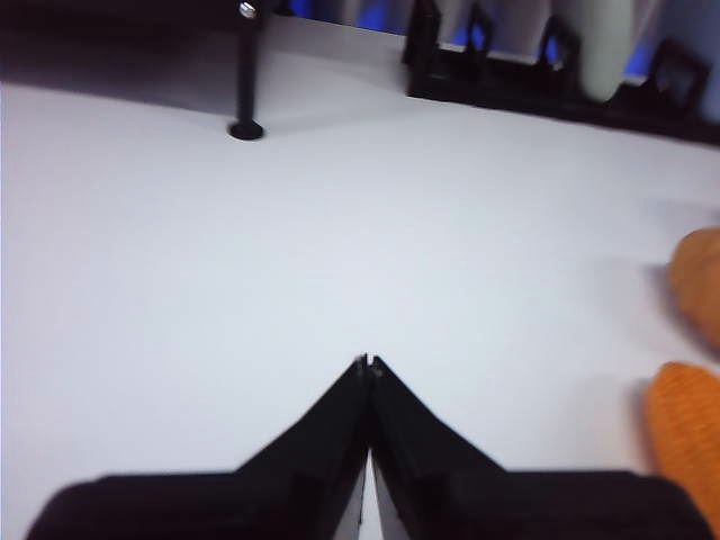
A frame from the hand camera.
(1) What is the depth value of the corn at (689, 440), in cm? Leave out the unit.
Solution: 21.1
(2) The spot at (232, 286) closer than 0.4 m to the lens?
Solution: yes
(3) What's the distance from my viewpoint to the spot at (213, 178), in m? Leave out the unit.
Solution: 0.353
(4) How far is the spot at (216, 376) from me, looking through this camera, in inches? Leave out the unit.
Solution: 9.2
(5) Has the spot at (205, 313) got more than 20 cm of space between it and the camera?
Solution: yes
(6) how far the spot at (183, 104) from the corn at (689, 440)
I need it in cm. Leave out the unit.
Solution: 41.5
